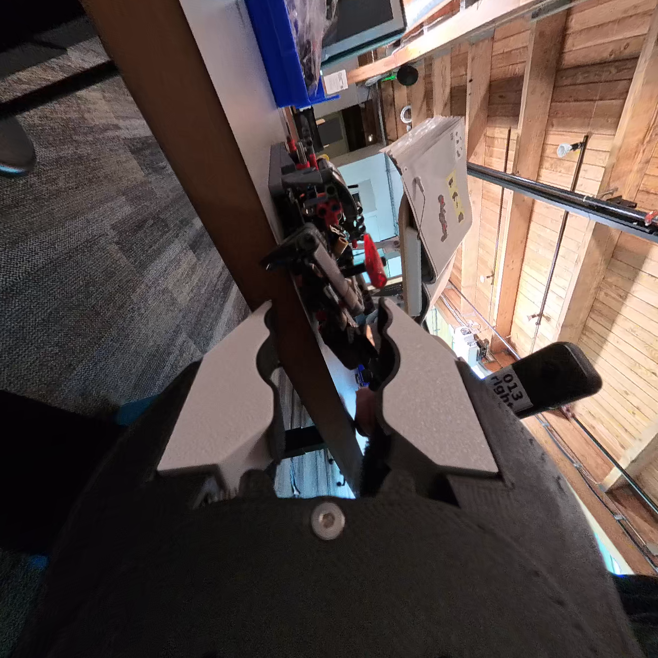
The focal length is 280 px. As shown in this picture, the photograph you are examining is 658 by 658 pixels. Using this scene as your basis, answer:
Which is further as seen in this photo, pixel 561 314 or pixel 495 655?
pixel 561 314

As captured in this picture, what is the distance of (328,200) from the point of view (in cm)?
17.2

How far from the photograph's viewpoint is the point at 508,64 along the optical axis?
343.4cm

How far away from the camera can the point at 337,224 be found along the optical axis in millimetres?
183

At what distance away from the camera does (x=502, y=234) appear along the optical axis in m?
4.49

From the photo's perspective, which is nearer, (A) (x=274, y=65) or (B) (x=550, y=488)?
(B) (x=550, y=488)

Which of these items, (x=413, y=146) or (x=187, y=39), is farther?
(x=413, y=146)

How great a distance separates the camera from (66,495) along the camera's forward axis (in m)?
0.32

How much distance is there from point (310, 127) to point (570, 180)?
299.3cm

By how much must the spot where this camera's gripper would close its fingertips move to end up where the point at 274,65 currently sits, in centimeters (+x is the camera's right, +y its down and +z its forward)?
(-8.1, -37.8, 26.1)

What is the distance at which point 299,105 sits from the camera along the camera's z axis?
44.2 cm

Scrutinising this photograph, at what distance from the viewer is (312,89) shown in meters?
0.47

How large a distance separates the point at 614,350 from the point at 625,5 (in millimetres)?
3028

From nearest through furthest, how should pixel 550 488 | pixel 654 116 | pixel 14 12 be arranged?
pixel 550 488
pixel 14 12
pixel 654 116

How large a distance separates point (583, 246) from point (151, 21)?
3814 millimetres

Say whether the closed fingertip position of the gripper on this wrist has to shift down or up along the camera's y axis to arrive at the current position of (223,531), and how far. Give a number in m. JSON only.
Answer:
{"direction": "down", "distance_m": 0.050}

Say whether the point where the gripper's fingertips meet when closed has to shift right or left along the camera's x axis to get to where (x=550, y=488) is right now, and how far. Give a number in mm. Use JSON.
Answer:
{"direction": "right", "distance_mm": 46}

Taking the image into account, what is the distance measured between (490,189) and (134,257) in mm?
5185

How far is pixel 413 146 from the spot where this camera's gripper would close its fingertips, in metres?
0.44

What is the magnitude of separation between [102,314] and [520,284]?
5189 mm

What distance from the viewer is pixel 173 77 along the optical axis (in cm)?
10.5

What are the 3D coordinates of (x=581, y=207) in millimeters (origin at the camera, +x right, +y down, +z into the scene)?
(2267, -1093, 2483)

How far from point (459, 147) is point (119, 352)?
112.2 cm

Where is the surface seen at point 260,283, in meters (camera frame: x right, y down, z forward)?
(-0.040, -0.027, 0.162)

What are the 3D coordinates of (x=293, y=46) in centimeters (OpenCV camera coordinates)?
(-5.0, -40.3, 39.4)

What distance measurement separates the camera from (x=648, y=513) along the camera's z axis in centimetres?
318.2

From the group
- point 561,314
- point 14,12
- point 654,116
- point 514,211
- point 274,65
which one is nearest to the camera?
point 14,12
